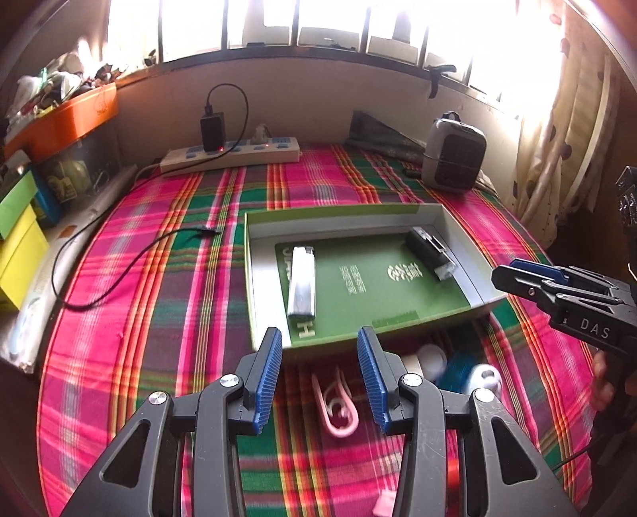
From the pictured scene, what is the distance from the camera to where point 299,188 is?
1.088 ft

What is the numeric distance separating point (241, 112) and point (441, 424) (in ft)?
1.766

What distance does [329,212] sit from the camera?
253mm

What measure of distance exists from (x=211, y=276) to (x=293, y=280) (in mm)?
81

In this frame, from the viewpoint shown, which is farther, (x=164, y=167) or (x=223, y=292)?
(x=164, y=167)

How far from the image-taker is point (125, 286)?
0.200 m

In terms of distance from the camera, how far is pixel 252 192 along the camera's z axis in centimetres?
32.0

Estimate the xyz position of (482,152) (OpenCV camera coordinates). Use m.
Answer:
(0.288, -0.206, 0.322)

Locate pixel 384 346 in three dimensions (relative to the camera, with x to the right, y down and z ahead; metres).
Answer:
(0.052, 0.059, 0.179)

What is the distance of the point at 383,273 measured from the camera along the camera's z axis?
0.240m

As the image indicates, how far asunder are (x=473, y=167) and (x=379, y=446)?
437 mm

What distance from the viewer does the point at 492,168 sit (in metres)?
0.551

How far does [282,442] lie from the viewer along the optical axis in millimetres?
134

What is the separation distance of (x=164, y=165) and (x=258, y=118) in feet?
0.693

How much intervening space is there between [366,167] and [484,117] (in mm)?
415

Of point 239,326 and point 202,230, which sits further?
point 202,230

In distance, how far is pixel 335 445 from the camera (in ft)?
0.444

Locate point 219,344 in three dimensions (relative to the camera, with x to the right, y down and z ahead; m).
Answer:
(-0.078, 0.059, 0.177)

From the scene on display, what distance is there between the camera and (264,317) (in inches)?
7.72

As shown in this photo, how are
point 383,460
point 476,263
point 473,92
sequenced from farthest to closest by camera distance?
point 473,92 > point 476,263 > point 383,460

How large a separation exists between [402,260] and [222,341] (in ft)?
0.641

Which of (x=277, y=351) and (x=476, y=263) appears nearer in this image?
(x=277, y=351)

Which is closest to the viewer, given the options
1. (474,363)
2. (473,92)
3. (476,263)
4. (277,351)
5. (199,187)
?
(277,351)
